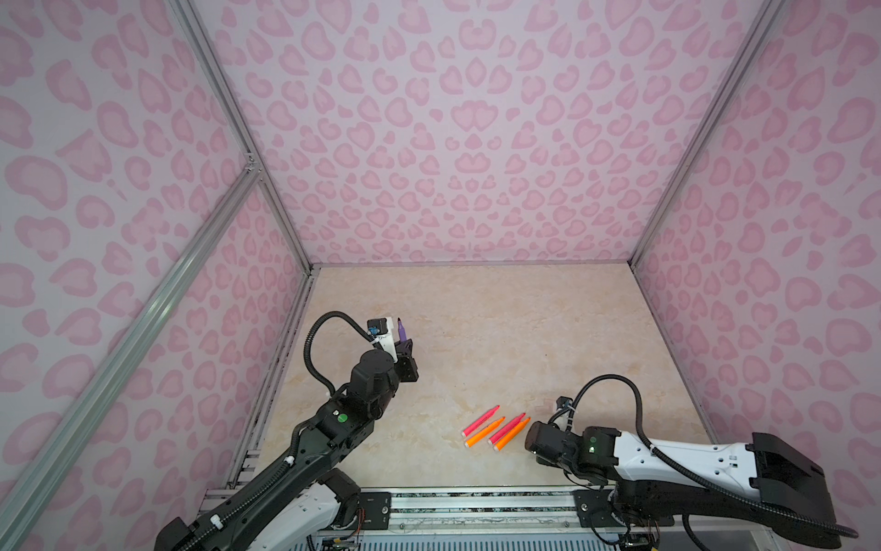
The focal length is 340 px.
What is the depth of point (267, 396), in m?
0.96
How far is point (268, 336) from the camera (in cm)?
103.9
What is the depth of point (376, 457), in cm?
83.1
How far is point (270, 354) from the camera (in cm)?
105.7
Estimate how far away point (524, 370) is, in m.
0.97
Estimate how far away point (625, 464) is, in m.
0.54
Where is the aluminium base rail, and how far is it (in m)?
(437, 520), 0.739 m
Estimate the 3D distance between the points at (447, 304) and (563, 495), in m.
0.61
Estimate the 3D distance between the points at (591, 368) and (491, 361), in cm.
28.2
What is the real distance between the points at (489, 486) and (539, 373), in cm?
32.4
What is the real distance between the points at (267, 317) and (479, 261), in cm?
72.3
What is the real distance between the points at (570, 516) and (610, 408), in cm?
28.9
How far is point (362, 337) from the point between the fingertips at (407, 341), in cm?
16.1
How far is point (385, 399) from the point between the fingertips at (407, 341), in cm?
18.3
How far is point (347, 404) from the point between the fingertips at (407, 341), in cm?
21.7
